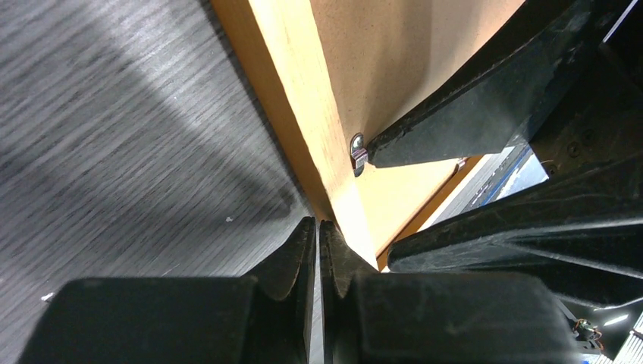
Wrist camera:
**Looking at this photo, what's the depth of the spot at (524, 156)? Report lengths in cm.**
48.4 centimetres.

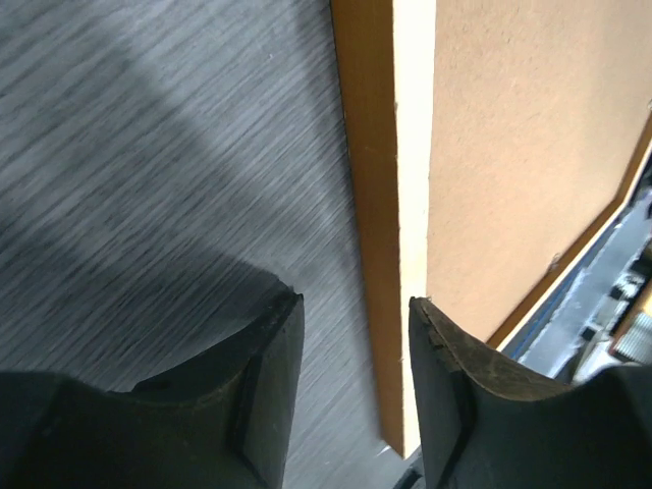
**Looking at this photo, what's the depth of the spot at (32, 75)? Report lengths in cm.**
7.4 centimetres.

